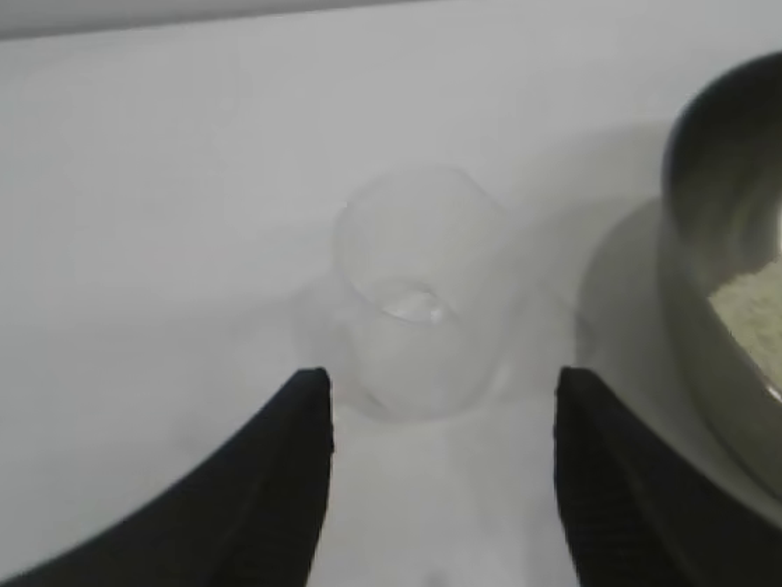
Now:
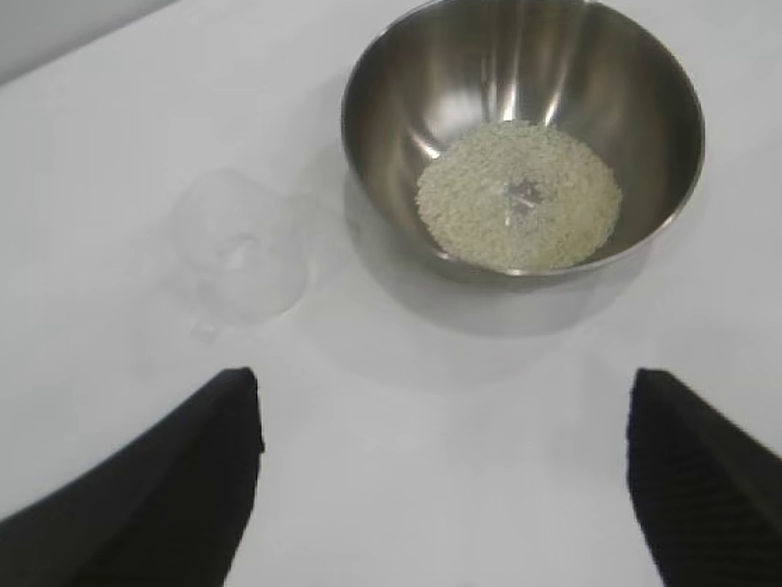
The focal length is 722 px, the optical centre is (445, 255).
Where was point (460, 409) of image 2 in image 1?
out of view
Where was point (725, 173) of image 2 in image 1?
out of view
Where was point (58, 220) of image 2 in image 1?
[191, 174]
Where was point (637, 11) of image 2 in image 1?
out of view
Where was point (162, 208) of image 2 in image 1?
[328, 206]
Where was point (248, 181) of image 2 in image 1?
[454, 213]
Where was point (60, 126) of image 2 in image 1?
[250, 71]
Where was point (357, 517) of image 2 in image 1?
out of view
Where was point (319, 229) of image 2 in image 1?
[534, 314]
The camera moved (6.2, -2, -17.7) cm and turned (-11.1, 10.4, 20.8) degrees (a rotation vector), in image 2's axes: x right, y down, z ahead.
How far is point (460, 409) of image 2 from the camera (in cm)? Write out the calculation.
Same point in image 1: out of view, so can't triangulate
Estimated depth ≈ 42.2 cm
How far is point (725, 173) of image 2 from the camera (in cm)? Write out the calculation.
Same point in image 1: out of view, so can't triangulate
Estimated depth ≈ 50.3 cm
